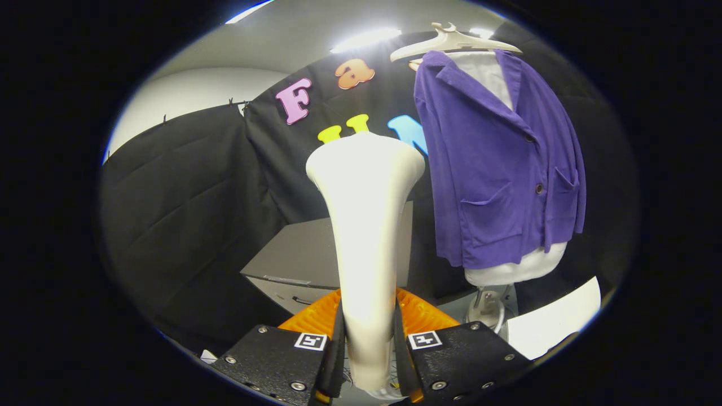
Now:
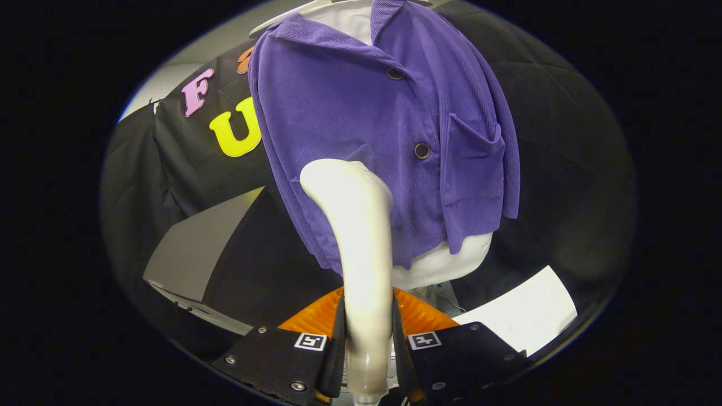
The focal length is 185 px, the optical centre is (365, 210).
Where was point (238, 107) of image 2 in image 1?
[349, 123]
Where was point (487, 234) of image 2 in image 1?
[564, 243]
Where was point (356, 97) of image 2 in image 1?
[507, 150]
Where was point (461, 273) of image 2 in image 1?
[544, 272]
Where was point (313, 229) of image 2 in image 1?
[466, 236]
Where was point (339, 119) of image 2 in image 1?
[498, 164]
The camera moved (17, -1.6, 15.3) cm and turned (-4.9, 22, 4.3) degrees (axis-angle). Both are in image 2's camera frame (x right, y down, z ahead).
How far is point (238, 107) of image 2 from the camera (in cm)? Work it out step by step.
In image 1: (349, 123)
Lens distortion: too large to triangulate
Depth by eye ≈ 58.9 cm
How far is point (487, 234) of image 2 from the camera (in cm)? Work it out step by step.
In image 1: (564, 243)
Lens distortion: too large to triangulate
Depth by eye ≈ 29.8 cm
